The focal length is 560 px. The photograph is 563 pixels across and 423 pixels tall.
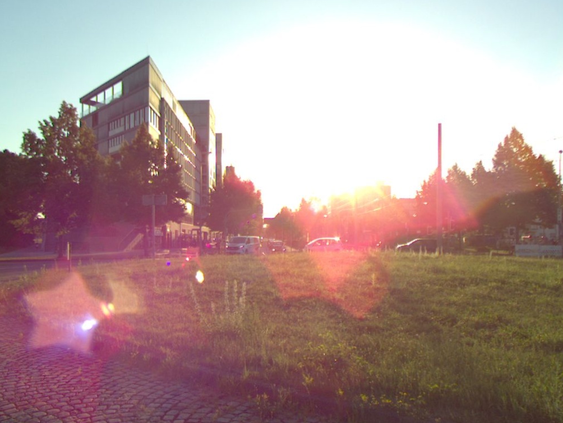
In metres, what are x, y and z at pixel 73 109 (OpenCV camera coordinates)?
(-18.88, -8.96, 49.15)

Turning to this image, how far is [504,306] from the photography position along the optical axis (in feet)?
29.5

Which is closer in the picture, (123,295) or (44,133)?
(123,295)

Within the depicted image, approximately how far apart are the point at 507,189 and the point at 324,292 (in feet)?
214

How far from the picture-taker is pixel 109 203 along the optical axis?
49.2m

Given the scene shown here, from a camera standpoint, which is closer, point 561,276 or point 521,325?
point 521,325

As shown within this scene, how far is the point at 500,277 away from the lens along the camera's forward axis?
539 inches

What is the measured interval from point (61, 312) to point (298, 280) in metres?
6.33

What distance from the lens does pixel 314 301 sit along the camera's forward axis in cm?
984

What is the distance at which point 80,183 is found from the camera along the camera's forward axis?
47564mm

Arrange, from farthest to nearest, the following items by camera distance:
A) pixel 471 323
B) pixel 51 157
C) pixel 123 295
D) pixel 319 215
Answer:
pixel 319 215 → pixel 51 157 → pixel 123 295 → pixel 471 323

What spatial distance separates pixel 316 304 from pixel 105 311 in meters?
3.46

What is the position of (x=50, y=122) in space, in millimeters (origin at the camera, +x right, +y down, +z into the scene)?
(-19704, -7364, 46134)

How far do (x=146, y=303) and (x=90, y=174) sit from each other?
37.9 m

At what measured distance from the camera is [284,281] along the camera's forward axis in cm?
1332

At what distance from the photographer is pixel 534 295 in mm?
10475

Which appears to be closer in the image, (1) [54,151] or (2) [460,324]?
(2) [460,324]

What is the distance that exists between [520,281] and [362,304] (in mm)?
4924

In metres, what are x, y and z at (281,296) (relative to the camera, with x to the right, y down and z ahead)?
(-0.02, 1.50, 10.23)

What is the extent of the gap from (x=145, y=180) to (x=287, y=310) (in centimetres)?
4629

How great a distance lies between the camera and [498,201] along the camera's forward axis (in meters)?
71.9

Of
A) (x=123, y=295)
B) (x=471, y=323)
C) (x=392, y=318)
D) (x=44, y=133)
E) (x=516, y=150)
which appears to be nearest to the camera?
(x=471, y=323)

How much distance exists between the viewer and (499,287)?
11.9 m
